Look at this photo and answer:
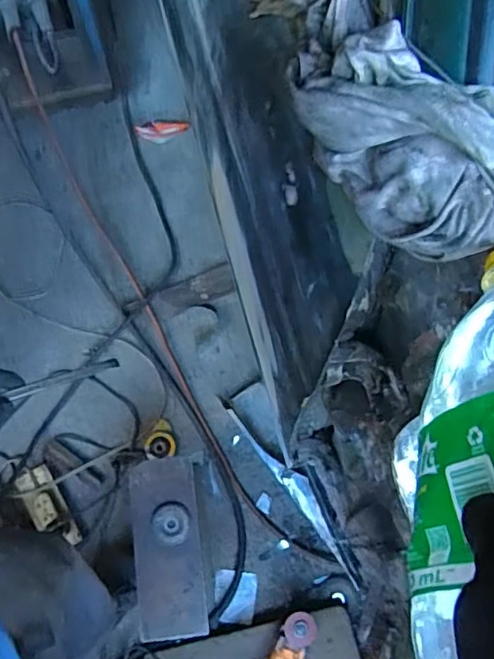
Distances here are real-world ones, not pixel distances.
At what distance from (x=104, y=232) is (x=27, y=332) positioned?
0.328 meters

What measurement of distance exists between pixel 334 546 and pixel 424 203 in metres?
1.094

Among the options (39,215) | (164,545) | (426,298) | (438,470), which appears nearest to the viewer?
(438,470)

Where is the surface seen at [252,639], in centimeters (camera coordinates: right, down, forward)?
(1.2, 67.3, 120.0)

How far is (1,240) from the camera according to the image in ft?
5.090

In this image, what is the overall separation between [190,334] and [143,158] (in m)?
0.552

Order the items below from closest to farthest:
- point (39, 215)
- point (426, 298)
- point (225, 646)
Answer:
point (426, 298), point (225, 646), point (39, 215)

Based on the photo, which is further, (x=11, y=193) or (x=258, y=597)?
(x=11, y=193)

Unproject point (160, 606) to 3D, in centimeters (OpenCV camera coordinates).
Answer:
(-15.8, 50.7, 101.6)

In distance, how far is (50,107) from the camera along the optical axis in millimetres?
1654

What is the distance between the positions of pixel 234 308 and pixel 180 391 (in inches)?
9.92

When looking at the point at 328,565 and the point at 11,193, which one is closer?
the point at 328,565

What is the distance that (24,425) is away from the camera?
1.391 m

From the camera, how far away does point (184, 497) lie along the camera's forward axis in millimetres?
1082

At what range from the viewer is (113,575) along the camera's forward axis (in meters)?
1.207

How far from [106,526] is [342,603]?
1.825 ft

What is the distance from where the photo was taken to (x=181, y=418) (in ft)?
4.594

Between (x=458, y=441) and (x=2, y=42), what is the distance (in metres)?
1.471

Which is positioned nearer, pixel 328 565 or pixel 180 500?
pixel 180 500

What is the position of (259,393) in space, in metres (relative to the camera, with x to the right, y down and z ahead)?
(0.031, 0.160, 1.397)

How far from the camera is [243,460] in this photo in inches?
53.67

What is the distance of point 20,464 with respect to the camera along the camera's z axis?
4.438ft

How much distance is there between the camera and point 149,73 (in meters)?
1.787
